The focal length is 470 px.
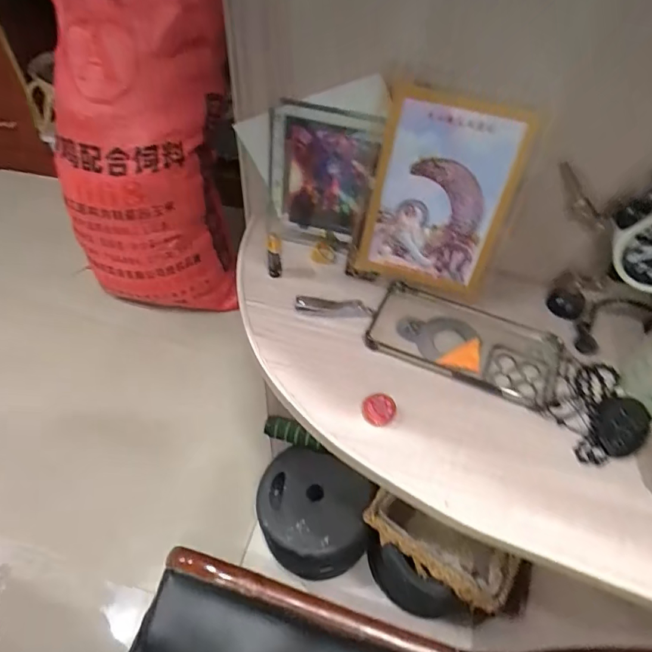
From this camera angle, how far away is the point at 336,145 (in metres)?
0.426

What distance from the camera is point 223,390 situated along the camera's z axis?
1.691 meters

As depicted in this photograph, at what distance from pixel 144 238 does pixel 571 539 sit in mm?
1200

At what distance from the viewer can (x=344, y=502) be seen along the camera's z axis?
837 millimetres

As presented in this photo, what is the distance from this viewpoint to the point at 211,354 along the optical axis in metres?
1.603

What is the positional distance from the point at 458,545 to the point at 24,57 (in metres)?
1.940

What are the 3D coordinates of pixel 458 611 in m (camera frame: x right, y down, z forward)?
(0.251, 0.540, 0.896)

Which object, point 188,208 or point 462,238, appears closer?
point 462,238

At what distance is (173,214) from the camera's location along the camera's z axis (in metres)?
1.247

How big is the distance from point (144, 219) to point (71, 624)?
0.941 m

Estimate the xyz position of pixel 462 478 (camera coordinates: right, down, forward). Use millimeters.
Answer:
(104, 116, 359)

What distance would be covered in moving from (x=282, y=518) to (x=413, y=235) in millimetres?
617

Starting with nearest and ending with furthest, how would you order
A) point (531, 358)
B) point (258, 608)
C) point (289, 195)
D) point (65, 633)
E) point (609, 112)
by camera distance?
point (609, 112), point (531, 358), point (289, 195), point (258, 608), point (65, 633)

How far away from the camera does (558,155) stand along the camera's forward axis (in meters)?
0.395

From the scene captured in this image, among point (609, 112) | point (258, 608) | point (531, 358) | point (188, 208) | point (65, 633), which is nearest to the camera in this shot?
point (609, 112)

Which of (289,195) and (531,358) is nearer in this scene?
(531,358)

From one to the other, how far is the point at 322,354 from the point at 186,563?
399mm

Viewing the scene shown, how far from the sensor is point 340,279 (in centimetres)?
47.7

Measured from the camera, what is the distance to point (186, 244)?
1.299 metres

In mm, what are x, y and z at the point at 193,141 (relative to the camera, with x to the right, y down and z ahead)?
(-332, -464, 1190)

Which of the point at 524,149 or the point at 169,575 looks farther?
the point at 169,575

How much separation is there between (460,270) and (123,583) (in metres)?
1.048

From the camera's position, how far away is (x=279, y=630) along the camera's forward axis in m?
0.602
